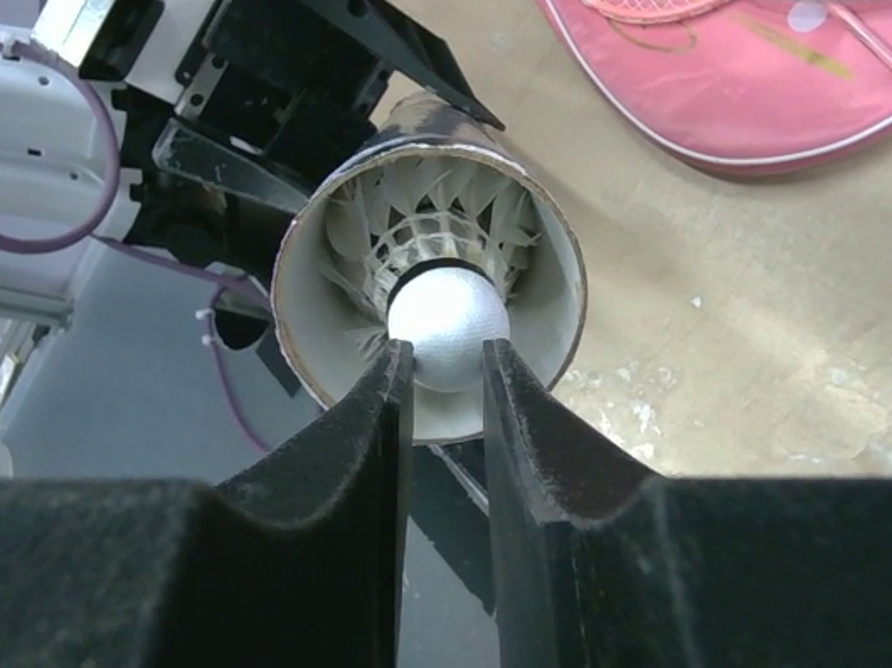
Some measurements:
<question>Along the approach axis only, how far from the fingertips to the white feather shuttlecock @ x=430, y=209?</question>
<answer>Around 1.8 in.</answer>
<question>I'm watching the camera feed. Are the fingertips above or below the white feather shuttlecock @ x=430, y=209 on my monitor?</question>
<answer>Below.</answer>
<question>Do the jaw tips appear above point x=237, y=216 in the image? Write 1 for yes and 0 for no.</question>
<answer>0.</answer>
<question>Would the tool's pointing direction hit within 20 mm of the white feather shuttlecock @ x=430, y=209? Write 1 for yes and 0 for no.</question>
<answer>1</answer>
